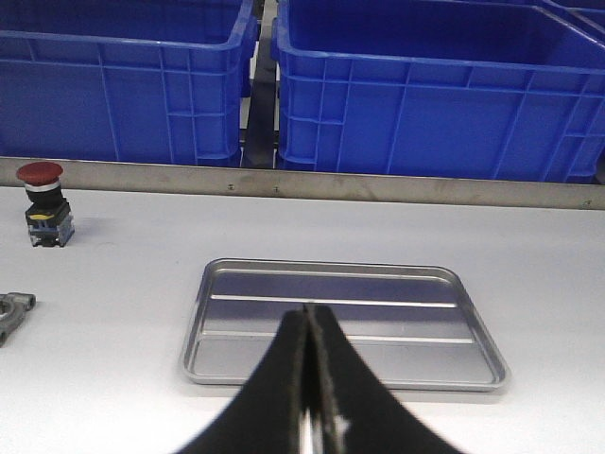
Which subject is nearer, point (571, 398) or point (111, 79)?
point (571, 398)

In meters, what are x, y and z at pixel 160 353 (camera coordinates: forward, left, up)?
(0.346, 0.103, -0.101)

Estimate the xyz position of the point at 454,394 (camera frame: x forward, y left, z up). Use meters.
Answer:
(0.329, -0.108, -0.125)

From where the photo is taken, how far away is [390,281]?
436 mm

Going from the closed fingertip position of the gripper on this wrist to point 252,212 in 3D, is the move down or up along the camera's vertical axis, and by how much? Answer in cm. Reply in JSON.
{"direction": "up", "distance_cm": 3.6}

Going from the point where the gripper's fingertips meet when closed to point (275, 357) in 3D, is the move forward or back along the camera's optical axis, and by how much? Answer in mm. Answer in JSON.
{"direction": "back", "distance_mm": 28}

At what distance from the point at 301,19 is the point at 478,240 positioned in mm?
464

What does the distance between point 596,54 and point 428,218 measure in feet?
1.022

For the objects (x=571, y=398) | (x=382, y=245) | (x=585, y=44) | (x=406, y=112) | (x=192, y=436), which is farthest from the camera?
(x=585, y=44)

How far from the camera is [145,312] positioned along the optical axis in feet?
1.261

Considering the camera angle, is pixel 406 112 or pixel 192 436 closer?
pixel 192 436

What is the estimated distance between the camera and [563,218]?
0.582 metres

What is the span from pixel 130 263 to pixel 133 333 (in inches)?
3.83

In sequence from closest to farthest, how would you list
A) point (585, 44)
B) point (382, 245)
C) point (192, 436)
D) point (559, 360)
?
1. point (192, 436)
2. point (559, 360)
3. point (382, 245)
4. point (585, 44)

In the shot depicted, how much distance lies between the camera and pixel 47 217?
1.439 ft

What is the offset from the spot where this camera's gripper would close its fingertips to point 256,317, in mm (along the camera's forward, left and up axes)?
(266, 38, -51)

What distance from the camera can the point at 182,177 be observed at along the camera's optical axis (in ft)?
1.878

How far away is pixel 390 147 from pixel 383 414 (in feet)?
1.702

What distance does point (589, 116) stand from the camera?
0.547m

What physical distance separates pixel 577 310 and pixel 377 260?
18.2 cm

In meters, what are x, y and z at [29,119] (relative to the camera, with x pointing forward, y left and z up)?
(0.537, 0.308, 0.110)

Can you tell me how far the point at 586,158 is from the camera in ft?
1.910

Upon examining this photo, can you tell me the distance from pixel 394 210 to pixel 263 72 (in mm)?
402

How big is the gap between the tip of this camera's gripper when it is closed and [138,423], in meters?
0.228

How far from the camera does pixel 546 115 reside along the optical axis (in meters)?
0.545

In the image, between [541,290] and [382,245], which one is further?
[382,245]

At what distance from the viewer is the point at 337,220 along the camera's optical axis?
1.773 ft
